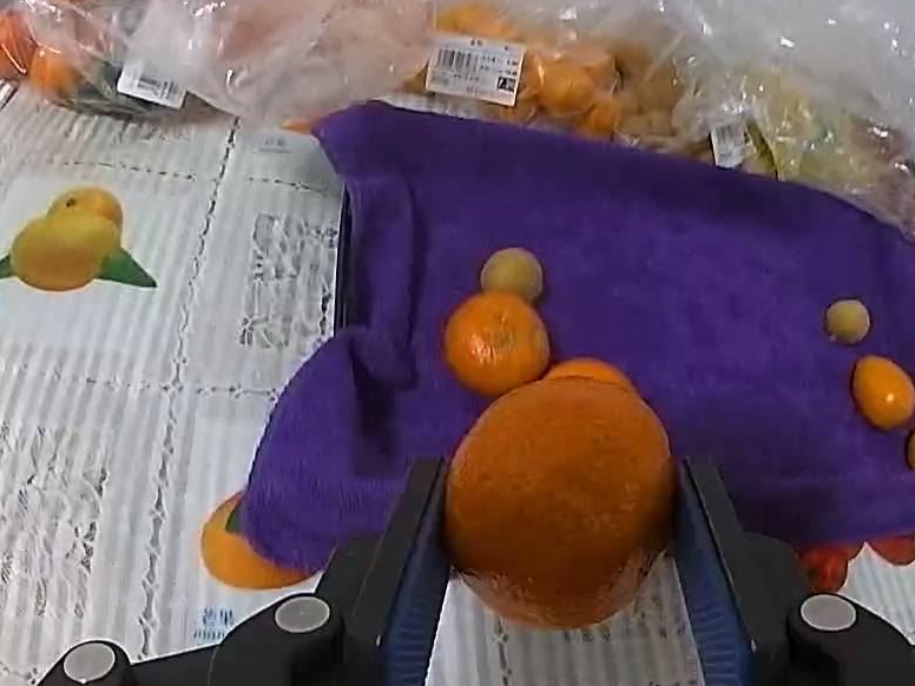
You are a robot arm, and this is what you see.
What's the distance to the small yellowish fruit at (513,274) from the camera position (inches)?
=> about 12.4 in
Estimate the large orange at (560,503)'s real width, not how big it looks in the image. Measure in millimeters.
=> about 39 mm
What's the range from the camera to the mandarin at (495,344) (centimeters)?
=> about 27.7 cm
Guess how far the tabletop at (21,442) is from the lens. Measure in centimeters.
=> about 21.1 cm
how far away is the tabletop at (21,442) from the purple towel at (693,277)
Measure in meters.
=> about 0.330 m
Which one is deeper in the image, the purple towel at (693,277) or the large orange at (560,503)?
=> the purple towel
